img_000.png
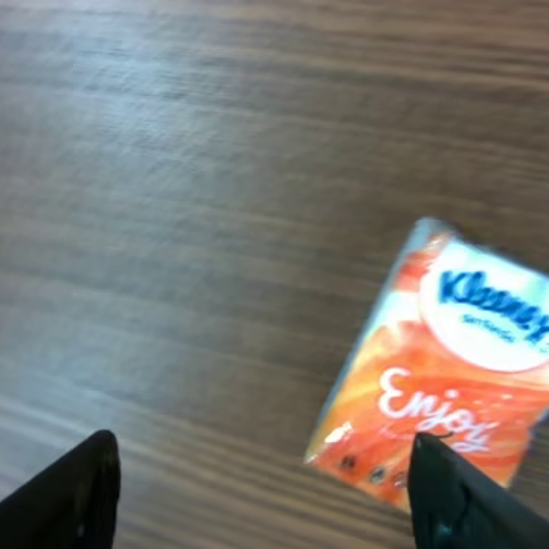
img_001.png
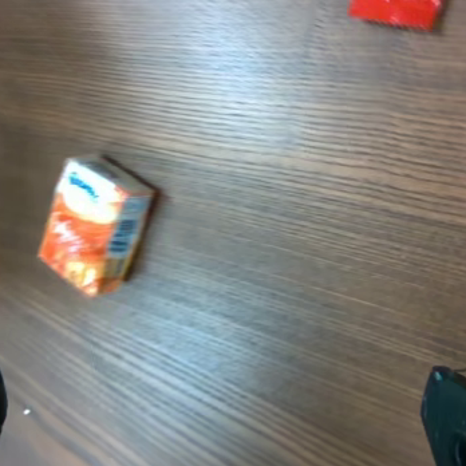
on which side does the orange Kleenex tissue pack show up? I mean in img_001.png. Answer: left
